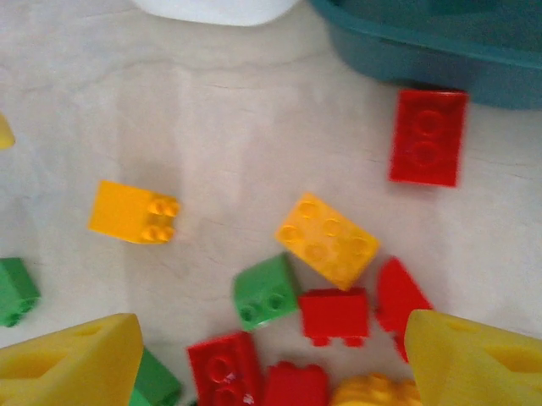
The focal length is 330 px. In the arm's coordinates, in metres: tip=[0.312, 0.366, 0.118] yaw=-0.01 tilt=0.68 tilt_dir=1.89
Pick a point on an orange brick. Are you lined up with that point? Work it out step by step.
Orange brick: at (326, 239)
Where the gripper would land if lowered vertically: (309, 300)
Error right in the image ≈ 0.009 m
Error up in the image ≈ 0.030 m
Image right, in the arm's axes = (cos(yaw), sin(yaw)) = (cos(-0.01), sin(-0.01)) = (1.000, -0.010)
Image up, in the arm's axes = (-sin(yaw), cos(yaw)) = (0.010, 1.000)
Move = error right × image right + error up × image up = 0.009 × (1.000, -0.010) + 0.030 × (0.010, 1.000) = (0.009, 0.030) m
Target = tip + move = (0.312, 0.366) + (0.009, 0.030) = (0.321, 0.396) m
Distance to move = √(0.009² + 0.030²) = 0.031 m
Lined up (within 0.02 m)? 0.031 ≥ 0.02, so no
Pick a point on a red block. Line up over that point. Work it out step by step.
Red block: at (336, 315)
Where the gripper would land if lowered vertically: (309, 300)
Error right in the image ≈ 0.013 m
Error up in the image ≈ -0.007 m
Image right, in the arm's axes = (cos(yaw), sin(yaw)) = (cos(-0.01), sin(-0.01)) = (1.000, -0.010)
Image up, in the arm's axes = (-sin(yaw), cos(yaw)) = (0.010, 1.000)
Move = error right × image right + error up × image up = 0.013 × (1.000, -0.010) + (-0.007) × (0.010, 1.000) = (0.013, -0.007) m
Target = tip + move = (0.312, 0.366) + (0.013, -0.007) = (0.325, 0.359) m
Distance to move = √(0.013² + (-0.007)²) = 0.015 m
Lined up before the move (within 0.02 m)? 0.015 < 0.02, so yes
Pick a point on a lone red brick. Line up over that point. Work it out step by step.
Lone red brick: at (428, 136)
Where the gripper would land if lowered vertically: (309, 300)
Error right in the image ≈ 0.061 m
Error up in the image ≈ 0.079 m
Image right, in the arm's axes = (cos(yaw), sin(yaw)) = (cos(-0.01), sin(-0.01)) = (1.000, -0.010)
Image up, in the arm's axes = (-sin(yaw), cos(yaw)) = (0.010, 1.000)
Move = error right × image right + error up × image up = 0.061 × (1.000, -0.010) + 0.079 × (0.010, 1.000) = (0.062, 0.078) m
Target = tip + move = (0.312, 0.366) + (0.062, 0.078) = (0.374, 0.444) m
Distance to move = √(0.062² + 0.078²) = 0.100 m
Lined up before the move (within 0.02 m)? 0.100 ≥ 0.02, so no
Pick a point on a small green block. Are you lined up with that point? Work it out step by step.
Small green block: at (264, 292)
Where the gripper would land if lowered vertically: (309, 300)
Error right in the image ≈ -0.023 m
Error up in the image ≈ 0.004 m
Image right, in the arm's axes = (cos(yaw), sin(yaw)) = (cos(-0.01), sin(-0.01)) = (1.000, -0.010)
Image up, in the arm's axes = (-sin(yaw), cos(yaw)) = (0.010, 1.000)
Move = error right × image right + error up × image up = -0.023 × (1.000, -0.010) + 0.004 × (0.010, 1.000) = (-0.023, 0.004) m
Target = tip + move = (0.312, 0.366) + (-0.023, 0.004) = (0.289, 0.370) m
Distance to move = √((-0.023)² + 0.004²) = 0.023 m
Lined up (within 0.02 m)? 0.023 ≥ 0.02, so no
